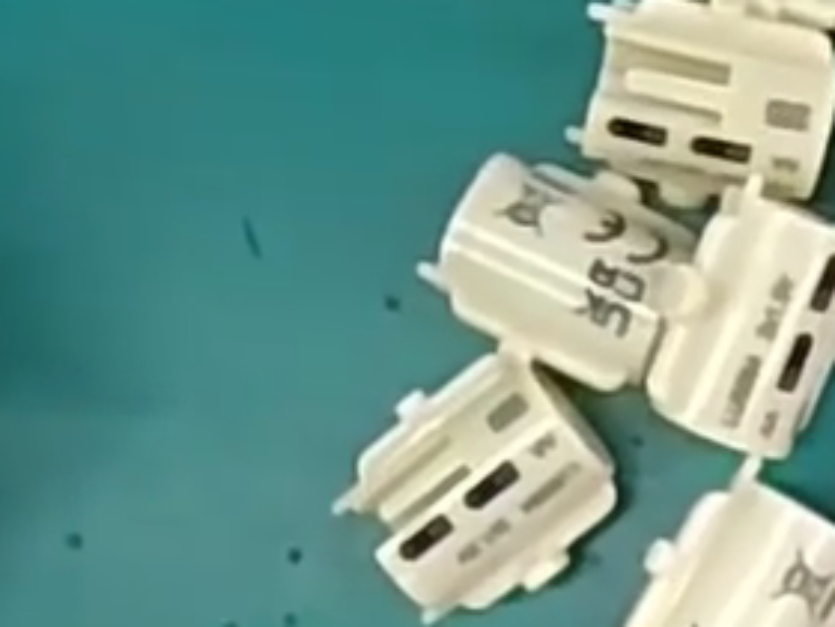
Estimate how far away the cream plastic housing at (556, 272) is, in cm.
18.0
